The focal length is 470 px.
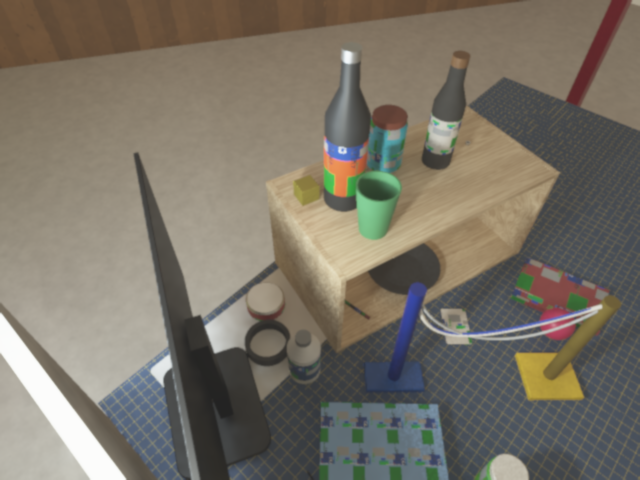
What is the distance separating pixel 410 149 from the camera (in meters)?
0.997

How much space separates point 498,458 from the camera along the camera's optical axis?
0.735 metres

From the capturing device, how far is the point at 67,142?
2.800m

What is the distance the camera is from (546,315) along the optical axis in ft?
3.188

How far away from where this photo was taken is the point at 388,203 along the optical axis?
0.750 meters

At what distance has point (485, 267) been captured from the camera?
1.105 m

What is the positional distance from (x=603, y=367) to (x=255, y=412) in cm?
70.6

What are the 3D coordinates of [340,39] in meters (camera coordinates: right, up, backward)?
(0.160, 1.566, -3.649)

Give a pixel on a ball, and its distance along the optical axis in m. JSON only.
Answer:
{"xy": [562, 332], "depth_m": 0.949}

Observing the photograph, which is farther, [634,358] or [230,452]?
[634,358]

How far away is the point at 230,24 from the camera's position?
140.37 inches

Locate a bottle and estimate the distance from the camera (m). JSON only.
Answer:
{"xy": [446, 115], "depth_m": 0.857}

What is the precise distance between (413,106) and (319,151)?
0.771 m

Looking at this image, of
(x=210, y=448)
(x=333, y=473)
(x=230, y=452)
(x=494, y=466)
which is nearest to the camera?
(x=210, y=448)

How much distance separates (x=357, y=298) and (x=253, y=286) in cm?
23.4

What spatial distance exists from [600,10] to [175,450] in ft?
15.596

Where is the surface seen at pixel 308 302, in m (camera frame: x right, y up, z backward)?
(-0.025, -0.135, -1.005)

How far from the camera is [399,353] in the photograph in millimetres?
830
